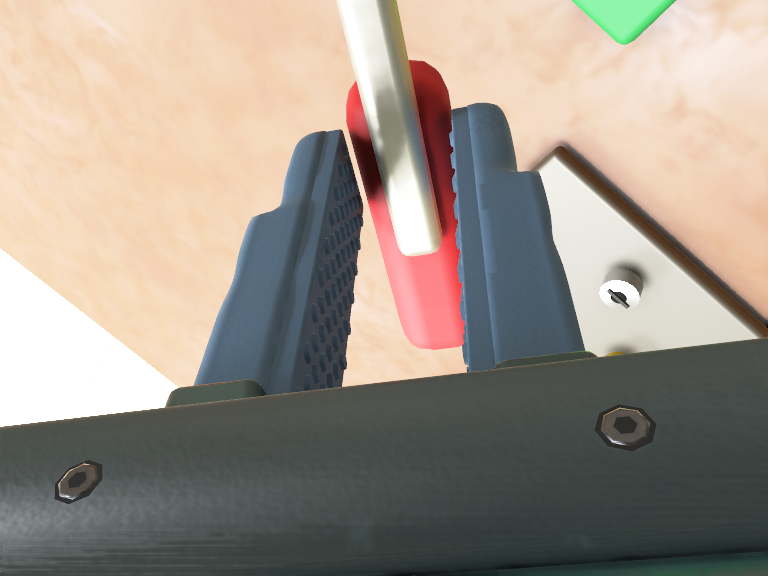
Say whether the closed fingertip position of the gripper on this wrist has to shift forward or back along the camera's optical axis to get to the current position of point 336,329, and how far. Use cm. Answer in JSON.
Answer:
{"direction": "back", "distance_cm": 3.3}

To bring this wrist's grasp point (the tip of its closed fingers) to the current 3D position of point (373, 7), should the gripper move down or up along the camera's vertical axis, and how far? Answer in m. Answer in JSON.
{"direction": "up", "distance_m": 0.021}

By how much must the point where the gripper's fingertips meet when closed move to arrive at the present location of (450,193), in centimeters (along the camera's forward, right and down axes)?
(0.3, 1.0, 0.7)

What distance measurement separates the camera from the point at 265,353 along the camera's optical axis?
9.5cm

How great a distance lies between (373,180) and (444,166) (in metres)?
0.015

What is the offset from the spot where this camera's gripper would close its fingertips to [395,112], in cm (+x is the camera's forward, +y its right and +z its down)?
(-1.6, -0.2, -0.6)

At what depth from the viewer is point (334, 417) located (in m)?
0.067

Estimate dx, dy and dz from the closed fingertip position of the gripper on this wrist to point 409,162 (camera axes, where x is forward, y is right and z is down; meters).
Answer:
(-0.010, 0.001, 0.002)

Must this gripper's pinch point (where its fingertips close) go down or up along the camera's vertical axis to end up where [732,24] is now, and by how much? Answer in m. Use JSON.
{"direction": "up", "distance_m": 0.098}

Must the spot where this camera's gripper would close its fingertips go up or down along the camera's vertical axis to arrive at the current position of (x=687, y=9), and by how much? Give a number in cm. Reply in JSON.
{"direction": "up", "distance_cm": 10.7}

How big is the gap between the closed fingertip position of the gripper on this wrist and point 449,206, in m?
0.014

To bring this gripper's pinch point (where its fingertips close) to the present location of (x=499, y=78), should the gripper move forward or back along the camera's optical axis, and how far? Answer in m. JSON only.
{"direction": "forward", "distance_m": 0.257}

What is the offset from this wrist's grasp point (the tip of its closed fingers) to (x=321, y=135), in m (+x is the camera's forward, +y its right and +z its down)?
(-0.007, -0.017, -0.004)

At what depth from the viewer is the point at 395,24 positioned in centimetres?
12.5

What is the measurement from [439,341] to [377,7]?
85mm

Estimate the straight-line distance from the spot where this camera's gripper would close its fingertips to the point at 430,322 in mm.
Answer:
44

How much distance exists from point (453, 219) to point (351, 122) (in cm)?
3.1

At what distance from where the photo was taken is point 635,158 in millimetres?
401

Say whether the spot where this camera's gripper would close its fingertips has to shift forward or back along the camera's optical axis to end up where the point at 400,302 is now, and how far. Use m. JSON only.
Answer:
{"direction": "forward", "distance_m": 0.024}

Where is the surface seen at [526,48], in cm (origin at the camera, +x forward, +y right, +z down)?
(38.8, 7.8, -13.2)
